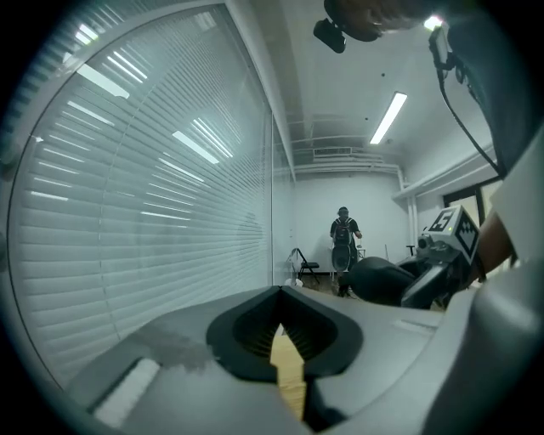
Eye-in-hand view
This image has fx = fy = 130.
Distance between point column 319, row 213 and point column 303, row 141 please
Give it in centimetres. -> 188.8 cm.
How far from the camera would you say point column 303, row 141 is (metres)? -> 2.809 m.
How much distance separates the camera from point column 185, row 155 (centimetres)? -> 29.6 cm.
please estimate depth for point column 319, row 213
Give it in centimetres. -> 332.5 cm.
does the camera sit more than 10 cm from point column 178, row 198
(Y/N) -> Y.
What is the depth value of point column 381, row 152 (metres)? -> 2.737 m.
